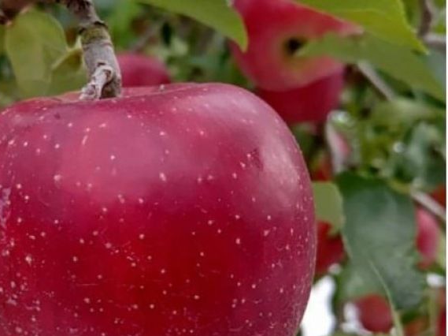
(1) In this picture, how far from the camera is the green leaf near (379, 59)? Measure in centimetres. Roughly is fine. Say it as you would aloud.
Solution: Forty-two centimetres
